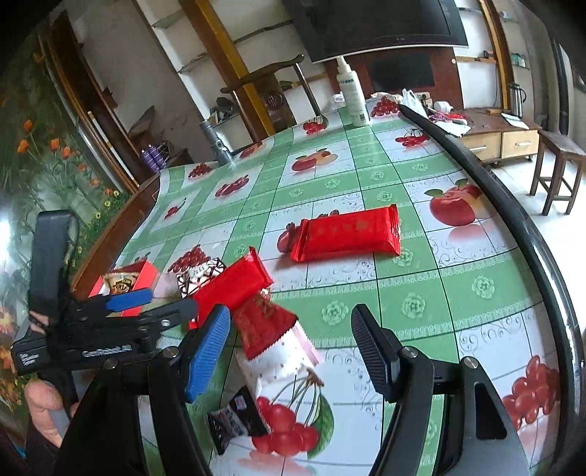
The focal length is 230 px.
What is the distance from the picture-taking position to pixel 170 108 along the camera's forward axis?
53.14 inches

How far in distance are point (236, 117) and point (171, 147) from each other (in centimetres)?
65.5

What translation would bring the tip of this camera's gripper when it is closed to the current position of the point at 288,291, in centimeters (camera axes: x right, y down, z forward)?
(-0.3, 0.6, 9.2)

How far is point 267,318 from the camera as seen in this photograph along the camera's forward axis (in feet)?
0.591

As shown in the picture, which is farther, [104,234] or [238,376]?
[104,234]

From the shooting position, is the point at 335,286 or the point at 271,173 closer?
the point at 335,286

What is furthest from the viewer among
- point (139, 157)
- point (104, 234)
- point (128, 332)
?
point (139, 157)

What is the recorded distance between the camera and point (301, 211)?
302 millimetres

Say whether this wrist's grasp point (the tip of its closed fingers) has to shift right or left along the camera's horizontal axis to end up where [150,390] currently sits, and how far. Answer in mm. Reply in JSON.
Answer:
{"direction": "left", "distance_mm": 46}

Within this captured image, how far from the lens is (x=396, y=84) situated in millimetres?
1151

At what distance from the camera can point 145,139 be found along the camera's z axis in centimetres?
136.3

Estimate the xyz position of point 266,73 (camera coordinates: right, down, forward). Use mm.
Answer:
(-115, -847, 849)

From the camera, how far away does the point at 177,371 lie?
0.066m

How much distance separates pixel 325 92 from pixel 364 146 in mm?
1259

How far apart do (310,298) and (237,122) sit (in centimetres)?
154.2

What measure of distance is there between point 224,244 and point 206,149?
160.1cm

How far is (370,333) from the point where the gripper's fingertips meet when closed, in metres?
0.054

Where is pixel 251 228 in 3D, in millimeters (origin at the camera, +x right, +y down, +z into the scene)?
(-55, -28, 321)

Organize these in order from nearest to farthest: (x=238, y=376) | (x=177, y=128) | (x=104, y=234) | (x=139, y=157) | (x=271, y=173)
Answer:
(x=238, y=376) < (x=271, y=173) < (x=104, y=234) < (x=139, y=157) < (x=177, y=128)

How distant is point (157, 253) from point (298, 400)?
0.397 meters

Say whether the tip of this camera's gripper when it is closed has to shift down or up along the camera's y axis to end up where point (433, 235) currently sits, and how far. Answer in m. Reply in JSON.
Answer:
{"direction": "up", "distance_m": 0.048}

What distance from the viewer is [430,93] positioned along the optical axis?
3.721 feet

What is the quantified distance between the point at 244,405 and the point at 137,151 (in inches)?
70.71

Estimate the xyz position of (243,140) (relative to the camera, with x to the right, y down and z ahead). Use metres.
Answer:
(-0.339, -0.780, 1.483)

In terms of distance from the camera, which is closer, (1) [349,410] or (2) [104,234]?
(1) [349,410]

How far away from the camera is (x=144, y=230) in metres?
0.552

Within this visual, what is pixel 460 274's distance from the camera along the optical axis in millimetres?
154
